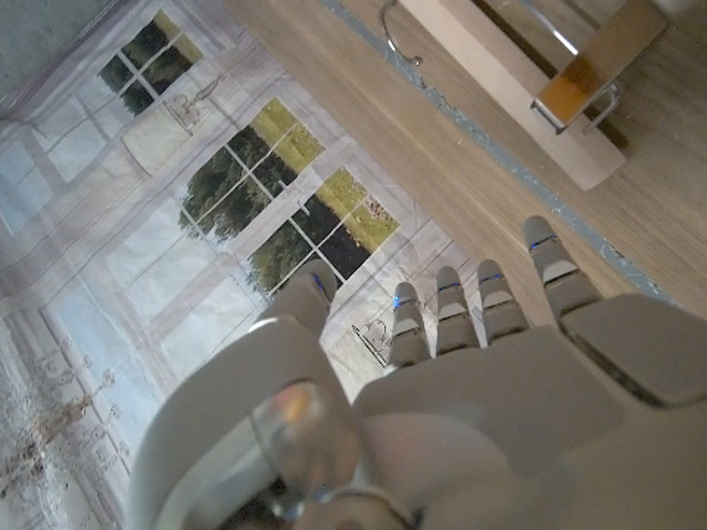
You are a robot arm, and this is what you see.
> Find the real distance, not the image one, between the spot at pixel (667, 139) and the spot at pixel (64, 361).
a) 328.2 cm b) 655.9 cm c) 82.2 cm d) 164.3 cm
c)
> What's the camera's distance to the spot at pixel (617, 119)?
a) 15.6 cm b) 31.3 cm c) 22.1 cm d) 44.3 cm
a)
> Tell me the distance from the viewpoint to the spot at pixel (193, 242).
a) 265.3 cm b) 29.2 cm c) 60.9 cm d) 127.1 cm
c)
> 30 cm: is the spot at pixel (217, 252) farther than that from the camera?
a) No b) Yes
b)
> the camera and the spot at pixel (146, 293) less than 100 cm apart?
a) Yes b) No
a)
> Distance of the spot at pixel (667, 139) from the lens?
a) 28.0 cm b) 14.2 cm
b)
